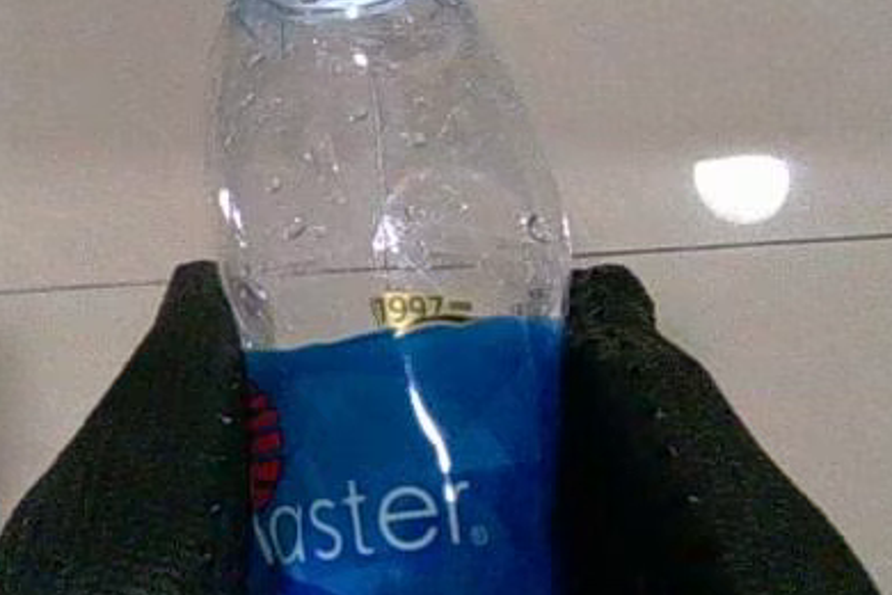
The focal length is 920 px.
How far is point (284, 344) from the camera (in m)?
0.080
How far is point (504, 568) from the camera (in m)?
0.074
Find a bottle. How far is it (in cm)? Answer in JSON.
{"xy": [394, 241], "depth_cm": 8.1}
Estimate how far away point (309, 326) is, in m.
0.080
